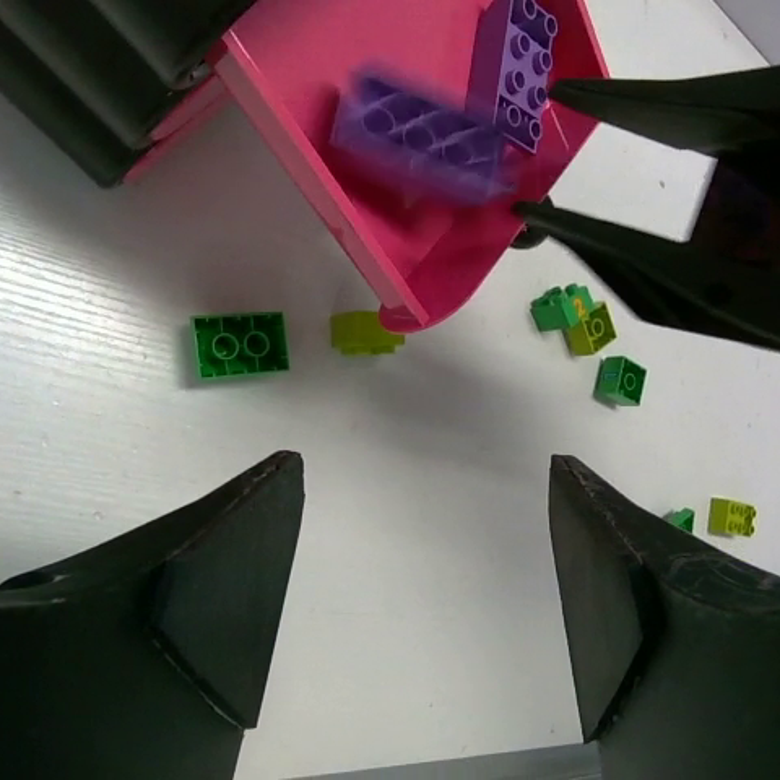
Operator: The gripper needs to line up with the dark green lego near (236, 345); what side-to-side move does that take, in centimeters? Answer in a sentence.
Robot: Lining my fingers up with the dark green lego near (236, 345) takes a sideways move of 10.1 centimeters to the left.
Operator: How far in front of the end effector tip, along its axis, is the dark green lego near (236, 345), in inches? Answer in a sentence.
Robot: The along-axis distance from the fingertips to the dark green lego near (236, 345) works out to 5.5 inches.
